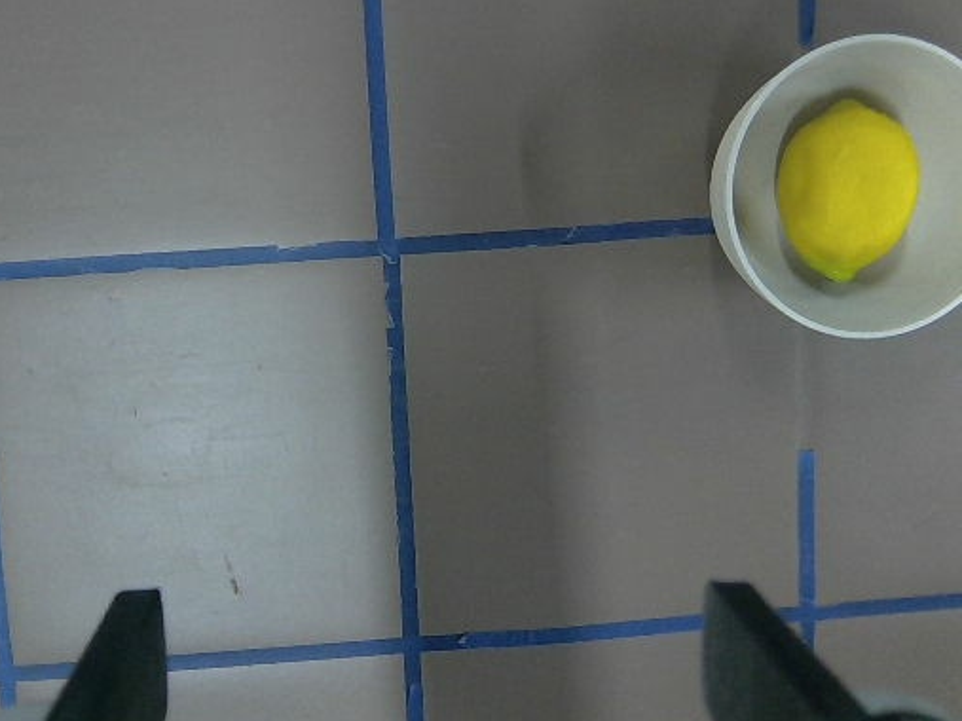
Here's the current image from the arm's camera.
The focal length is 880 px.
Measured along the approach axis, the fingertips are short of the bowl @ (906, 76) by 0.311m.
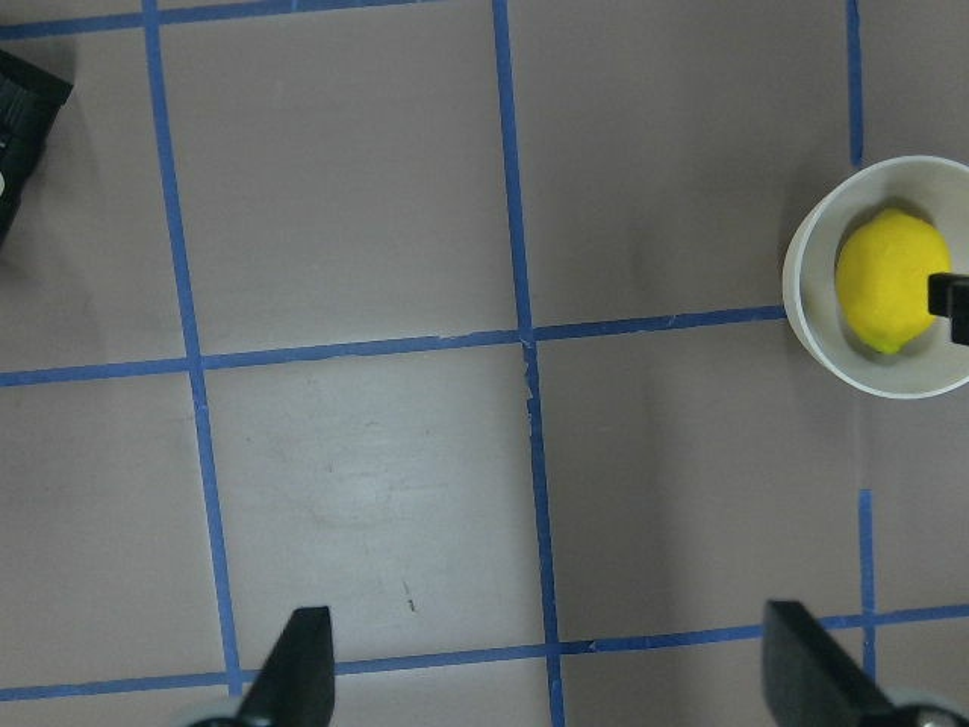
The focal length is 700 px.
Measured along the approach axis, the fingertips are short of the lemon by 0.301m.
